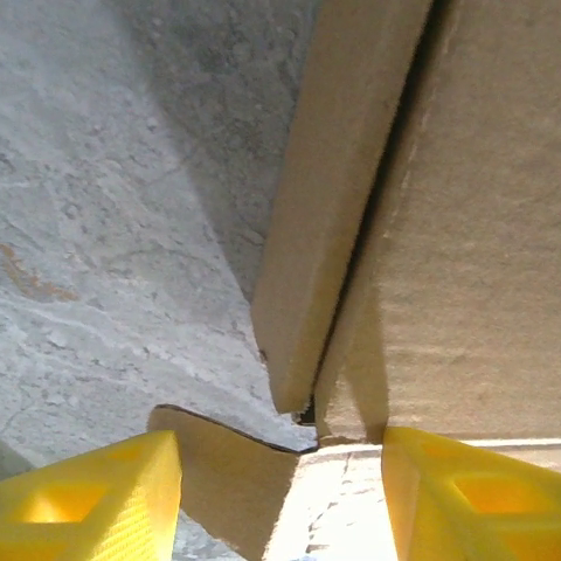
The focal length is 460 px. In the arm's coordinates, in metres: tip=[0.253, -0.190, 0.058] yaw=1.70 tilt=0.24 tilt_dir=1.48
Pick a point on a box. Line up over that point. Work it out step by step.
Box: pixel (512, 234)
Where the gripper would land: (278, 453)
Offset right in the picture ~ 0.037 m
Offset up in the picture ~ 0.047 m
Picture right, in the arm's axes = (cos(yaw), sin(yaw)) = (cos(1.70), sin(1.70)) = (-0.129, 0.992)
Picture up, in the arm's axes = (-sin(yaw), cos(yaw)) = (-0.992, -0.129)
Move = offset right * picture right + offset up * picture up = 0.037 * (-0.129, 0.992) + 0.047 * (-0.992, -0.129) = (-0.051, 0.031) m
Goal = tip + move = (0.253, -0.190) + (-0.051, 0.031) = (0.202, -0.159) m
Length of the move = sqrt((-0.051)**2 + 0.031**2) = 0.060 m
Lined up before the move (within 0.02 m)? 0.060 >= 0.02, so no
